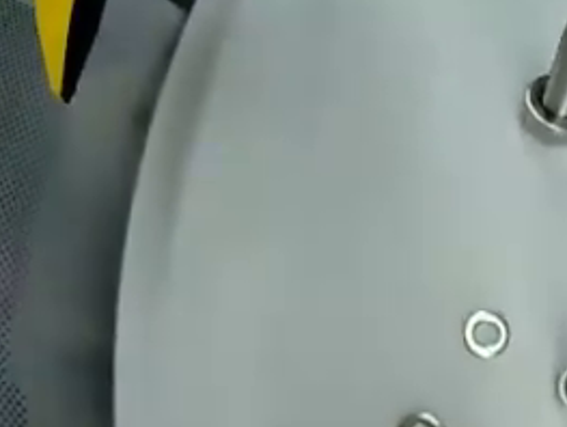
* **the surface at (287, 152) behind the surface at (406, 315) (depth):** 6 cm
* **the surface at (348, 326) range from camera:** 19 cm
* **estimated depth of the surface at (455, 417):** 16 cm
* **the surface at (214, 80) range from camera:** 28 cm
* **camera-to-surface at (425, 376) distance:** 17 cm
